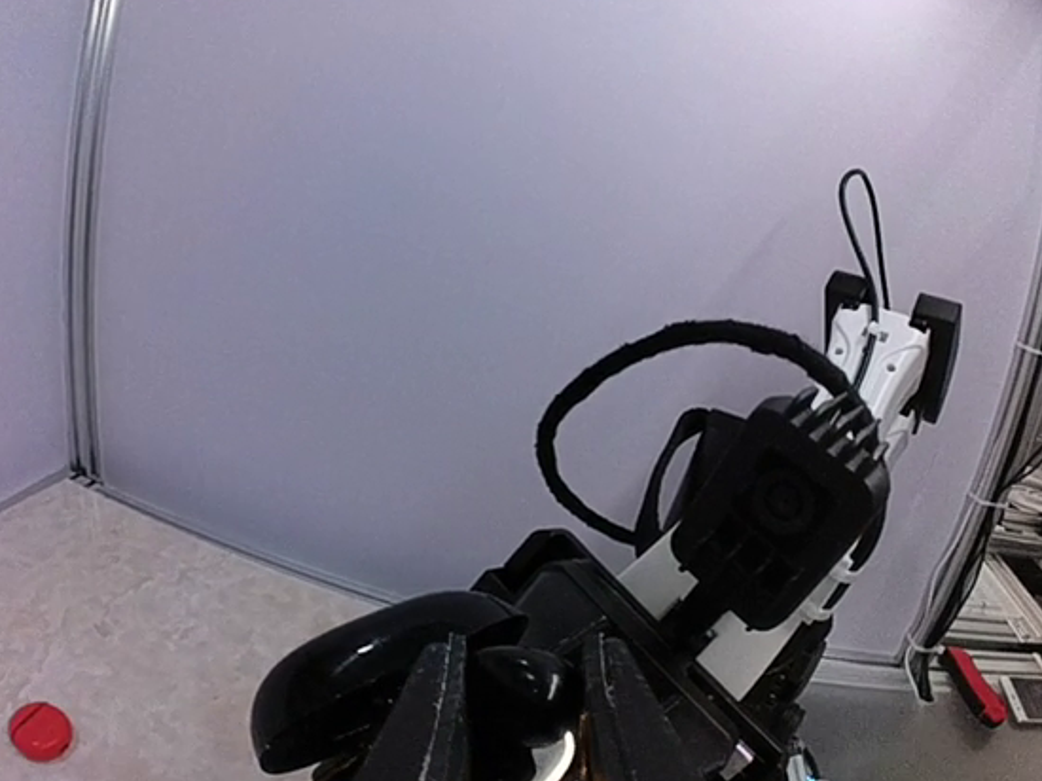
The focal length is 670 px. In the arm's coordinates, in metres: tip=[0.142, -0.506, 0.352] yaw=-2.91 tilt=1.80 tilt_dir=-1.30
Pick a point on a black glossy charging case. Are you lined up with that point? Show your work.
Black glossy charging case: at (362, 673)
Spot straight below the gripper: (521, 668)
Error right in the image ≈ -0.023 m
Error up in the image ≈ -0.008 m
Image right, in the arm's axes = (cos(yaw), sin(yaw)) = (cos(-2.91), sin(-2.91)) = (-0.973, -0.230)
Image up, in the arm's axes = (-sin(yaw), cos(yaw)) = (0.230, -0.973)
Move = error right × image right + error up × image up = -0.023 × (-0.973, -0.230) + (-0.008) × (0.230, -0.973) = (0.021, 0.013) m
Goal = tip + move = (0.142, -0.506) + (0.021, 0.013) = (0.163, -0.493) m
Distance to move = √(0.021² + 0.013²) = 0.025 m
Lined up (within 0.02 m)? 0.025 ≥ 0.02, so no
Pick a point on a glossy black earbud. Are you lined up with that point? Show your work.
Glossy black earbud: at (525, 698)
Spot straight below the gripper: (521, 668)
Error right in the image ≈ -0.001 m
Error up in the image ≈ -0.015 m
Image right, in the arm's axes = (cos(yaw), sin(yaw)) = (cos(-2.91), sin(-2.91)) = (-0.973, -0.230)
Image up, in the arm's axes = (-sin(yaw), cos(yaw)) = (0.230, -0.973)
Move = error right × image right + error up × image up = -0.001 × (-0.973, -0.230) + (-0.015) × (0.230, -0.973) = (-0.002, 0.015) m
Goal = tip + move = (0.142, -0.506) + (-0.002, 0.015) = (0.140, -0.491) m
Distance to move = √((-0.002)² + 0.015²) = 0.015 m
Lined up (within 0.02 m)? 0.015 < 0.02, so yes
